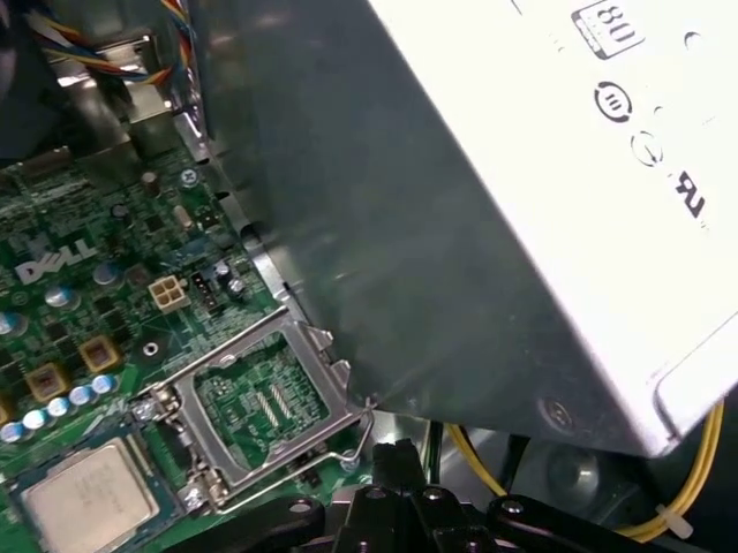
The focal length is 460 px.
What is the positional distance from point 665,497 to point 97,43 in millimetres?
295

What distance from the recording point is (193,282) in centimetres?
17.7

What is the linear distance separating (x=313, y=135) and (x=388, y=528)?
0.081m

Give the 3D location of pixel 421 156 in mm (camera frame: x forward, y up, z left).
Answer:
(65, 18, -7)

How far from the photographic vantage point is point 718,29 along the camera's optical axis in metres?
0.074

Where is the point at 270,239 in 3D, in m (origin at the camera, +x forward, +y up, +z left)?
(0.181, 0.017, 0.039)

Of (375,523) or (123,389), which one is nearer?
(375,523)

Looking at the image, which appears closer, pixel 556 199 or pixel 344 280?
pixel 556 199

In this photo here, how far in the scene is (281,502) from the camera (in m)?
0.099

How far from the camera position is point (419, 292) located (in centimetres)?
8.7

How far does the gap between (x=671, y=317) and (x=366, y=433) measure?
14.9 cm

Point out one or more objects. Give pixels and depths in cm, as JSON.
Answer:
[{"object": "cpu", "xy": [83, 497], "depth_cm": 15.0}, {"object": "grey box", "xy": [461, 265], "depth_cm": 7.0}, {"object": "white label", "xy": [646, 138], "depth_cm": 6.5}]

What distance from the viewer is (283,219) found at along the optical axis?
15.0cm

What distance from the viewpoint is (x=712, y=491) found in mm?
183

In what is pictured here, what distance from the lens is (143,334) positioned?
172 millimetres

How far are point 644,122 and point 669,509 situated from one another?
121 mm

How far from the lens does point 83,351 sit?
15.8 centimetres

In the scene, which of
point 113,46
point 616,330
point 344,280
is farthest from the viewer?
point 113,46
